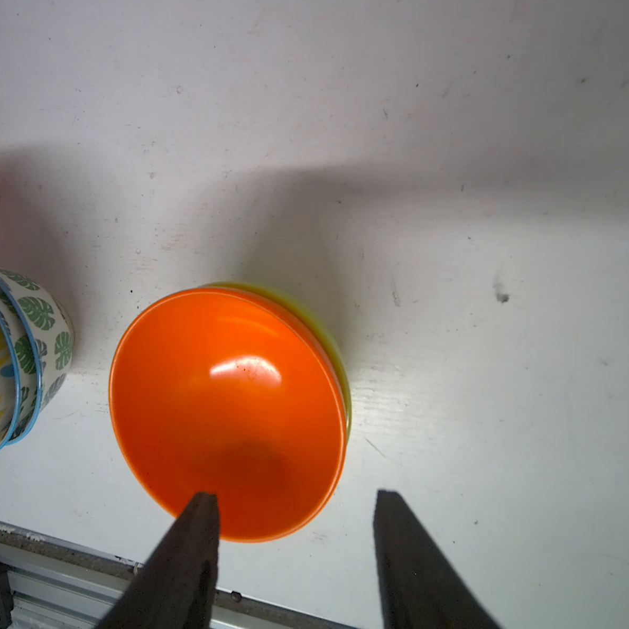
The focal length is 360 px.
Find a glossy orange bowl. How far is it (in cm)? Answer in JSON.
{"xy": [228, 407], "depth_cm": 20.4}
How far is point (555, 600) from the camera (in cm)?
21.1
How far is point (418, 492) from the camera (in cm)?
22.0
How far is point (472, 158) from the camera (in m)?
0.18
